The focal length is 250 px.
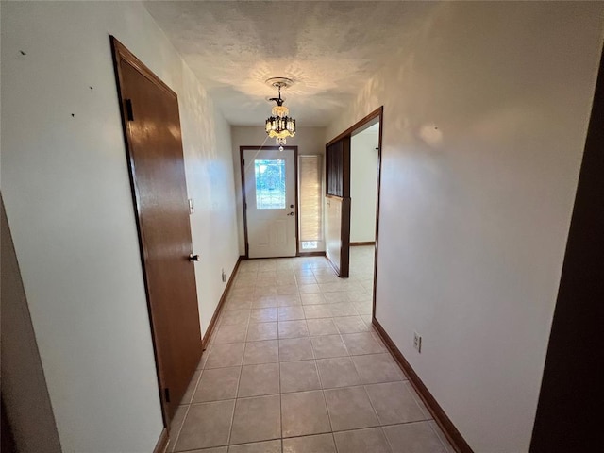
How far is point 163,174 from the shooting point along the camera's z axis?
145 centimetres

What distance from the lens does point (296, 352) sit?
2.09 meters

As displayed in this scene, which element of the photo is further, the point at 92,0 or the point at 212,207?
the point at 212,207

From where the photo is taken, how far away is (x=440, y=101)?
1.38 metres

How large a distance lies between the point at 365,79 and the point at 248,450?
2841 millimetres

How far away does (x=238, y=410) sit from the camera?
5.16 ft

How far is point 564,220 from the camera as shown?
2.58ft

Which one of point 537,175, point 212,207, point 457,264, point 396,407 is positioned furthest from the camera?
point 212,207

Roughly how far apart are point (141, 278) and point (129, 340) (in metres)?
0.27

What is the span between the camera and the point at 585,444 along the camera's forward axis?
664mm

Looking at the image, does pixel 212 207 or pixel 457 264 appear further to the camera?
pixel 212 207

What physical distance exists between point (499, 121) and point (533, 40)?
0.26 m

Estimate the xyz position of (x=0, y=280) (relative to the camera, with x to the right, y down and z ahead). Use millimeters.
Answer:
(-685, 123, 570)

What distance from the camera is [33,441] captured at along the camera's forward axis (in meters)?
0.63

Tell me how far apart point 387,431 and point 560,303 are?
1198 millimetres

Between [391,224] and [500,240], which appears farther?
[391,224]

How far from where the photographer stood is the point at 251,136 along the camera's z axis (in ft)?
13.9

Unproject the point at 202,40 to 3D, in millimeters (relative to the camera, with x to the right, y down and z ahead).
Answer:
(-637, -1192, 1604)

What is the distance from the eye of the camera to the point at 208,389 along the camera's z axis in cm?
174

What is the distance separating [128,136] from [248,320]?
2.02 m

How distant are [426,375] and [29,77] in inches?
87.9

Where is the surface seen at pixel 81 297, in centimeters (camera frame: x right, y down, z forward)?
(-72, 23, 82)

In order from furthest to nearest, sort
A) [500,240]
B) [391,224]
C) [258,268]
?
[258,268], [391,224], [500,240]
